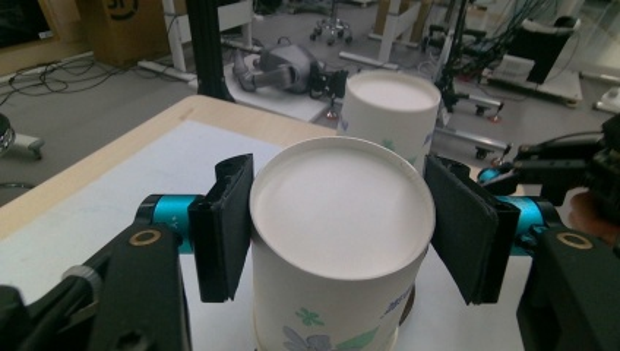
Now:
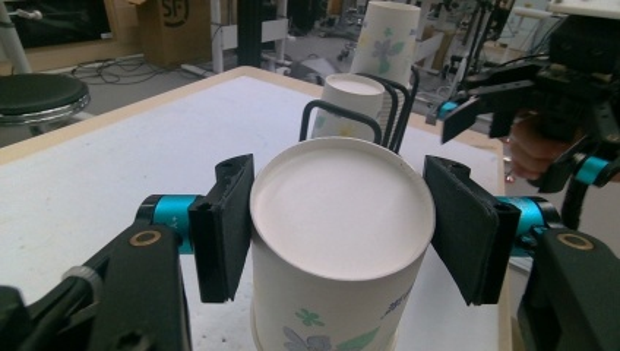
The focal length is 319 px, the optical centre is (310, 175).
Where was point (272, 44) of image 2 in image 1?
[237, 29]
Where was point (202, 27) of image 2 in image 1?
[156, 16]
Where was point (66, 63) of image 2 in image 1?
[3, 71]
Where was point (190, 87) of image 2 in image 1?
[117, 144]
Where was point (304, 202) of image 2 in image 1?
moved
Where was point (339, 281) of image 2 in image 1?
moved
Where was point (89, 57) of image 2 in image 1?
[30, 62]
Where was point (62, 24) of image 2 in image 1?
out of view
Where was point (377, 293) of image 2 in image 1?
on the gripper
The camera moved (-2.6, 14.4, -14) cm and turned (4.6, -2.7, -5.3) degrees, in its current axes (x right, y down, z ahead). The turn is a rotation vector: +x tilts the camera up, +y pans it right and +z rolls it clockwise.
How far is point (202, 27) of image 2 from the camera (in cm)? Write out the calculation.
Match in image 1: (156, 16)
Lens distortion: small
Without the rotation = (156, 16) rotated by (-4.6, 2.7, 5.3) degrees = (193, 38)
Disparity in y = 38 - 27 = 11 px
Pixels from centre = 38 - 175 = -137 px
Depth = (focal length × move down - pixels from centre × move ahead) / disparity = (319 × 14.4 - (-137) × (-14)) / 11 = (4593.6 - 1918) / 11 = 2675.6 / 11 = 243.2 cm
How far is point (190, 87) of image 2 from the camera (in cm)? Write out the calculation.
Match in image 1: (117, 144)
Lens distortion: small
Without the rotation = (117, 144) rotated by (-4.6, 2.7, 5.3) degrees = (141, 154)
Disparity in y = 154 - 87 = 67 px
Pixels from centre = 154 - 175 = -21 px
Depth = (focal length × move down - pixels from centre × move ahead) / disparity = (319 × 14.4 - (-21) × (-14)) / 67 = (4593.6 - 294) / 67 = 4299.6 / 67 = 64.2 cm
